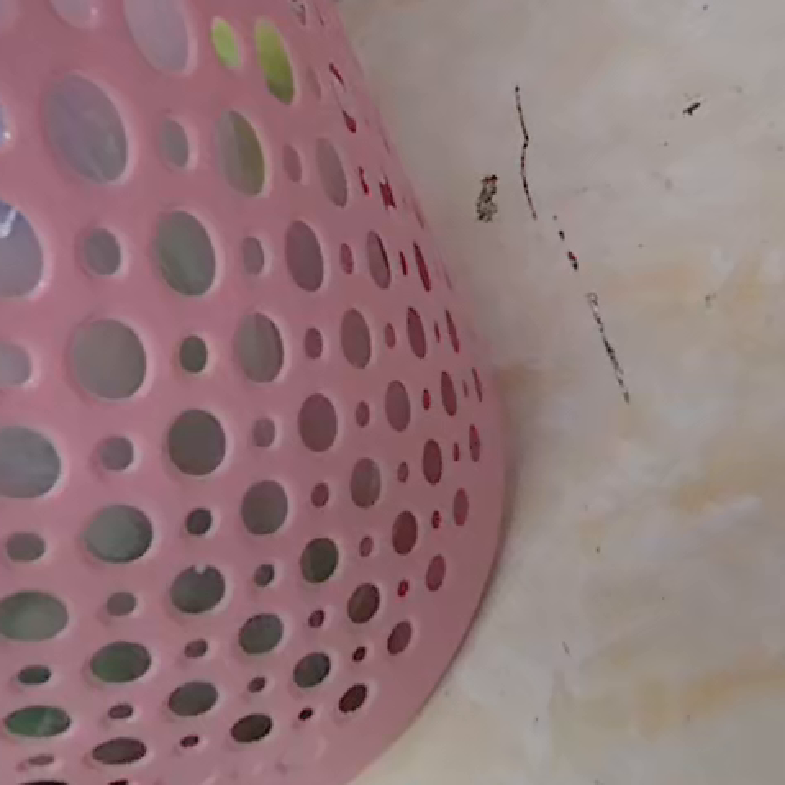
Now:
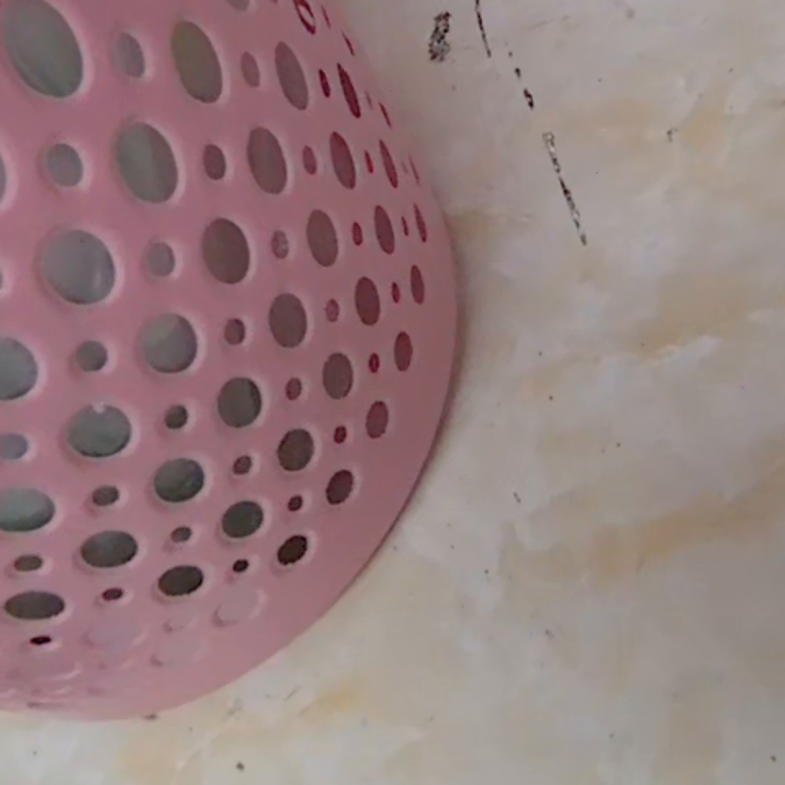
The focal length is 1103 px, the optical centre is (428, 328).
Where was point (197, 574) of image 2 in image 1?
[267, 722]
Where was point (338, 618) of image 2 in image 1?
[391, 763]
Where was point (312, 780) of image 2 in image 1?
out of view
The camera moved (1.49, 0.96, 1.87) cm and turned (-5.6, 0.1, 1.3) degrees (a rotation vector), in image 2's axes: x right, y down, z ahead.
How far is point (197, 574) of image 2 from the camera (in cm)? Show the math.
Match in image 1: (267, 722)
Lens distortion: small, but non-square pixels can throw off triangulation
Depth by eye: about 25.0 cm
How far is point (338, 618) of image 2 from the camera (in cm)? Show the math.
Match in image 1: (391, 763)
Lens distortion: small, but non-square pixels can throw off triangulation
Depth by eye: about 30.0 cm
